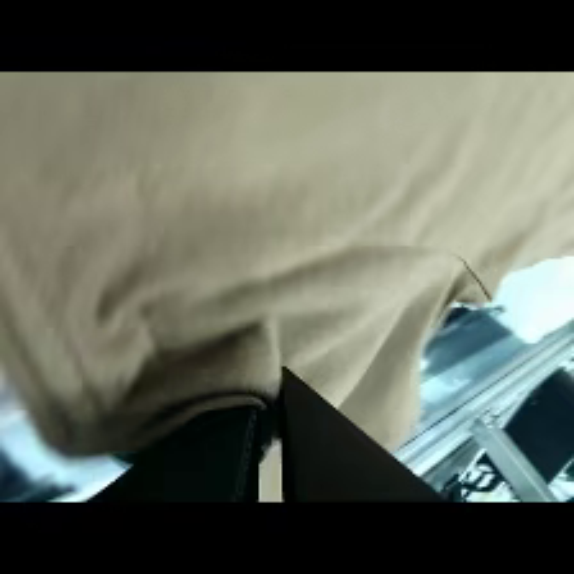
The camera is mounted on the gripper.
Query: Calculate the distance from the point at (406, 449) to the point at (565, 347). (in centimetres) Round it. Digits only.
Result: 33
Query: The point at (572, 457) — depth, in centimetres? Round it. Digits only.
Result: 63
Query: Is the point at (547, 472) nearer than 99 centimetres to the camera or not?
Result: yes
